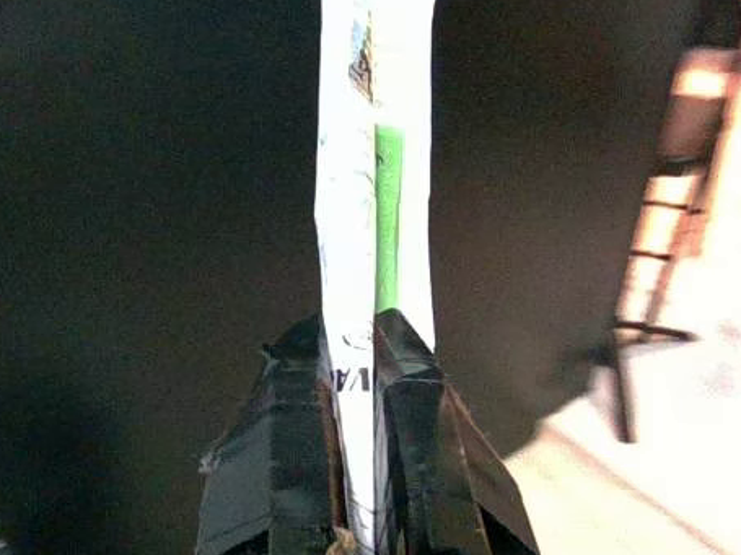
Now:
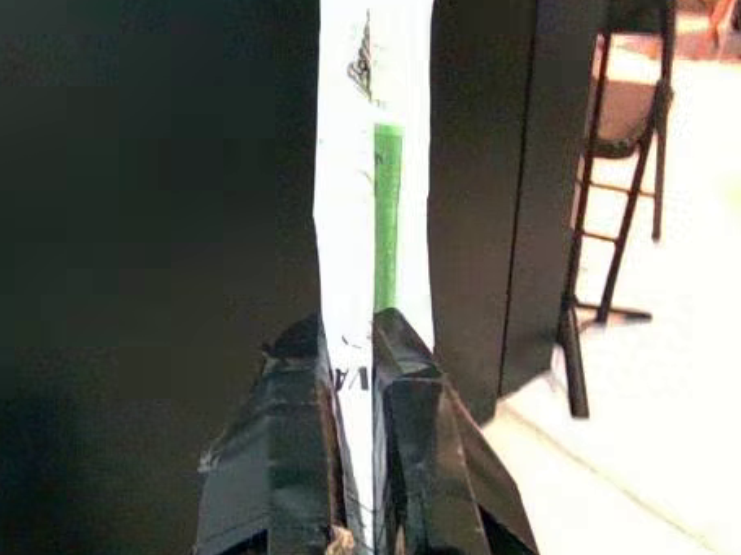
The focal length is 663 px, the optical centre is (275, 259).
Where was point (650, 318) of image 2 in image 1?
[692, 338]
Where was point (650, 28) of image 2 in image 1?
[718, 42]
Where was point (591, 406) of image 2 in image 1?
[641, 430]
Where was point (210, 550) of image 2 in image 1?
on the gripper
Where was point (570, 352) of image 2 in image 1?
[618, 372]
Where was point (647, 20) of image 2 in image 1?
[713, 33]
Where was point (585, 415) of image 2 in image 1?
[634, 440]
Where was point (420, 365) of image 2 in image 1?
on the gripper
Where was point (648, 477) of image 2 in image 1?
[701, 508]
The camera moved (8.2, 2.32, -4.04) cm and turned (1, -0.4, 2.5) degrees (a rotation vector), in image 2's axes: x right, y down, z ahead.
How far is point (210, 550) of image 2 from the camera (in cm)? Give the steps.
In image 1: it moves with the camera, so can't triangulate
Depth by eye ≈ 6.3 cm
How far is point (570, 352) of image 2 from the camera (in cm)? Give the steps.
In image 1: (618, 372)
Lens distortion: small
Without the rotation = (618, 372) rotated by (-1, 0.4, -2.5) degrees = (630, 369)
Disparity in x = 630 − 570 = 60 px
Pixels from centre = 630 − 275 = 355 px
Depth = (focal length × move right − pixels from centre × move ahead) / disparity = (663 × 8.2 − 355 × (-4.04)) / 60 = (5436.6 − (-1434.2)) / 60 = 6870.8 / 60 = 114.5 cm
